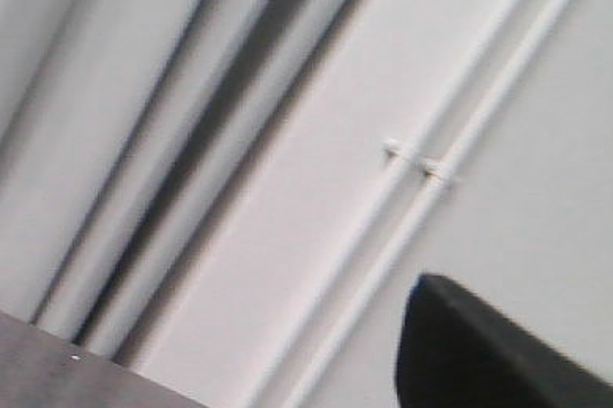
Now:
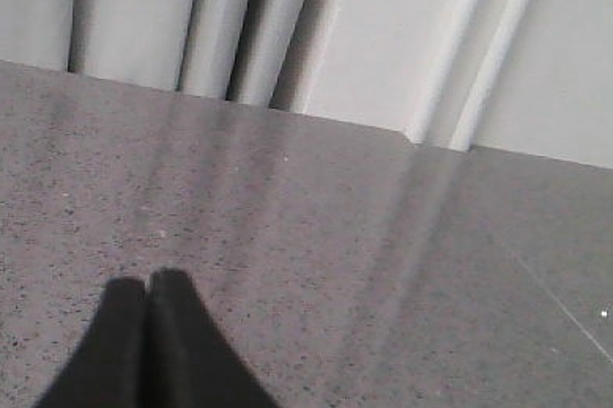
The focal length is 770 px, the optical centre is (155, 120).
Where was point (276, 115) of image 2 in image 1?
[115, 371]
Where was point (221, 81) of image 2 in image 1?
[77, 320]
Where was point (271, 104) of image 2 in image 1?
[116, 357]
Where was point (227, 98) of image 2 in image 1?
[77, 340]
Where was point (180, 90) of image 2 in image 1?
[35, 323]
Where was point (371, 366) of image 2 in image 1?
out of view
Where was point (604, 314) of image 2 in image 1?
out of view
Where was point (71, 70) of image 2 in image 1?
out of view
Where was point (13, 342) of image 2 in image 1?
out of view
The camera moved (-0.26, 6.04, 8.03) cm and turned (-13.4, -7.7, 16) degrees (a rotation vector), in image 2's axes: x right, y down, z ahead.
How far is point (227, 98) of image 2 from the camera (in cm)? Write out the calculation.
Same point in image 1: (77, 340)
Lens distortion: small
With the camera's turn undone = (77, 340) rotated by (13.4, 7.7, -16) degrees = (218, 154)
Disparity in y = 154 − 98 = 56 px
Pixels from centre = 154 − 120 = 34 px
Depth = (focal length × move down − pixels from centre × move ahead) / disparity = (770 × 6.04 − 34 × 8.03) / 56 = (4650.8 − 273.02) / 56 = 4377.78 / 56 = 78.2 cm
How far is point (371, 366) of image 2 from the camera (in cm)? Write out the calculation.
Same point in image 1: out of view, so can't triangulate
Estimated depth ≈ 42.3 cm
